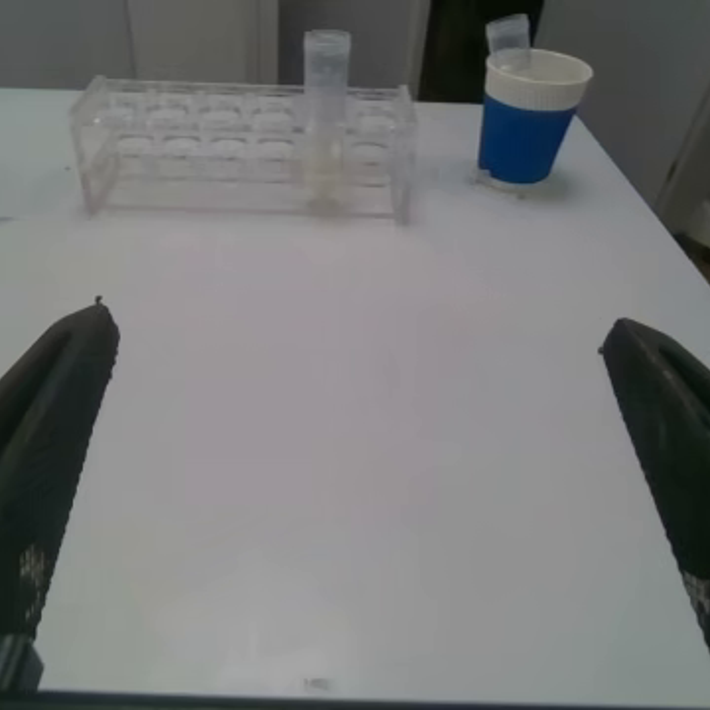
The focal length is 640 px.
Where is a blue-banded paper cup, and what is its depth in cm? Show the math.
Location: (533, 97)
Edge pixels: (528, 183), (542, 49)
Span in pixels = √((542 - 528)² + (183 - 49)²) = 135 px
Actual span ≈ 10.4 cm
Distance = focal length · actual span / span in pixels = 640 · 10.4 / 135 = 49.3 cm
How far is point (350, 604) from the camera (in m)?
0.26
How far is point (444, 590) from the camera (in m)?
0.26
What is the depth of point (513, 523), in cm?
28.7
